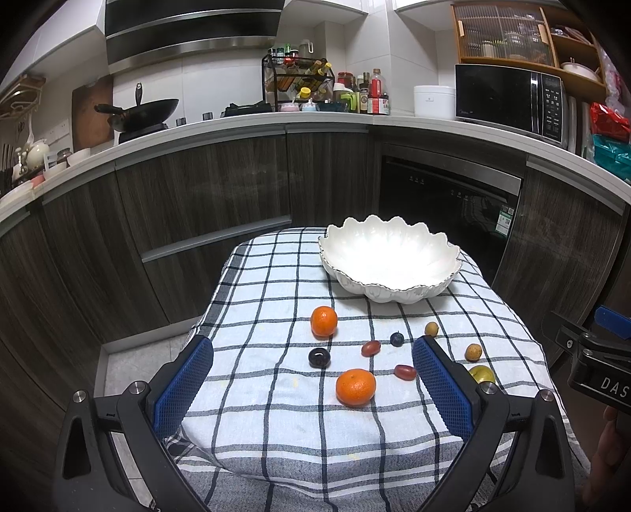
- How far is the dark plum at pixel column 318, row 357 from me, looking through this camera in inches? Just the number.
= 11.7
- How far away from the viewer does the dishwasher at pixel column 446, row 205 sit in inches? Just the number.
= 27.9
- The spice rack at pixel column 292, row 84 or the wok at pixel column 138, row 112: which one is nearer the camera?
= wok
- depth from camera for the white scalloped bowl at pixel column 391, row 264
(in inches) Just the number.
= 19.8
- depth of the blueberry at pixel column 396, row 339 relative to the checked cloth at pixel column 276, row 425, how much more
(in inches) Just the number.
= 3.8
